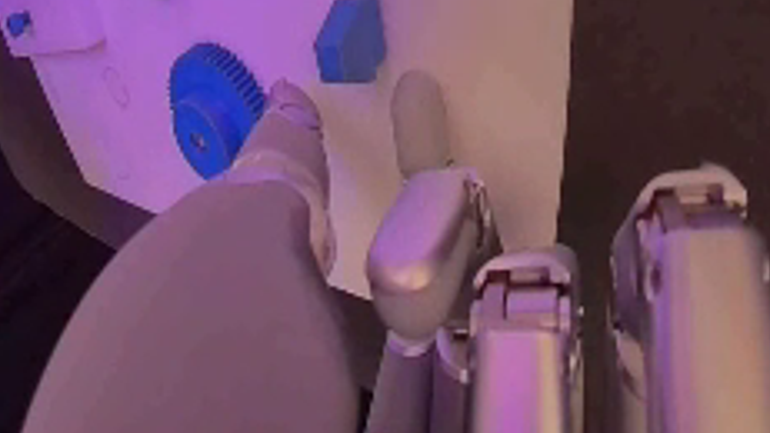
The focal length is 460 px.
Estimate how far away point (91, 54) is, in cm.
25.8
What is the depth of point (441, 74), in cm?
15.1
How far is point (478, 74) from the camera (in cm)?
14.4
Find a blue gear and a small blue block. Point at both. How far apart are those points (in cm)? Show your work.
Blue gear: pixel (218, 98), depth: about 19.8 cm
Small blue block: pixel (351, 41), depth: about 14.0 cm
Difference in the image plane: about 5.9 cm
Depth difference = 19.8 - 14.0 = 5.8 cm
Straight-line distance = sqrt(difference in the image plane^2 + depth difference^2) = sqrt(5.9^2 + 5.8^2) = 8.3 cm
